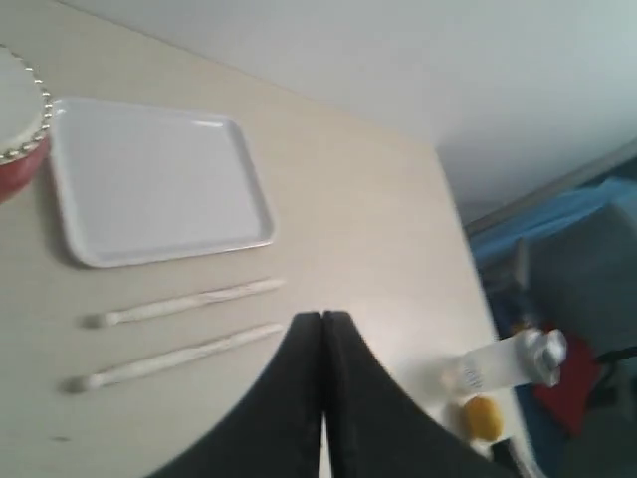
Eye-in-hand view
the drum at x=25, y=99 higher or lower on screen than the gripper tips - Higher.
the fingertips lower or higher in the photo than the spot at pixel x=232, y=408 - Higher.
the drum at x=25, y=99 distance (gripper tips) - 37 centimeters.
